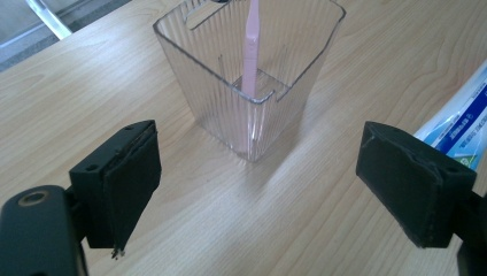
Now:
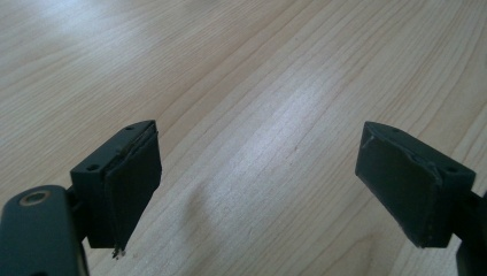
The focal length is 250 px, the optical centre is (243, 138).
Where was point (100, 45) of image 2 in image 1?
[165, 237]
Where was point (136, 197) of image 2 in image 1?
on the gripper
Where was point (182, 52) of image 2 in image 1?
[239, 250]
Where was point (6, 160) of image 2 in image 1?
out of view
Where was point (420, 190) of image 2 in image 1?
on the gripper
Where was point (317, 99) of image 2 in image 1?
out of view
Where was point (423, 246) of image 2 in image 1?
on the gripper
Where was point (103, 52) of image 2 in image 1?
[169, 247]
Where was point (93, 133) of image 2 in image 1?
out of view
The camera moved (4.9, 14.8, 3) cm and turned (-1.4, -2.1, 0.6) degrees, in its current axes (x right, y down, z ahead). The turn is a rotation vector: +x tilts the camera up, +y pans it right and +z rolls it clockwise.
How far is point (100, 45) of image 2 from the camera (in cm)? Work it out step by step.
Match in image 1: (165, 237)
Lens distortion: small
Corrected for the turn = (165, 237) rotated by (1.4, 2.1, -0.6) degrees = (177, 230)
Parallax in y = 230 − 45 = 185 px
Pixels from centre = 230 − 138 = 92 px
Depth = (focal length × move down − pixels from centre × move ahead) ÷ parallax = (250 × 14.8 − 92 × 3) ÷ 185 = (3700 − 276) ÷ 185 = 3424 ÷ 185 = 18.5 cm
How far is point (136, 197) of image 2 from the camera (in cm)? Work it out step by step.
Match in image 1: it moves with the camera, so can't triangulate
Depth ≈ 8.1 cm
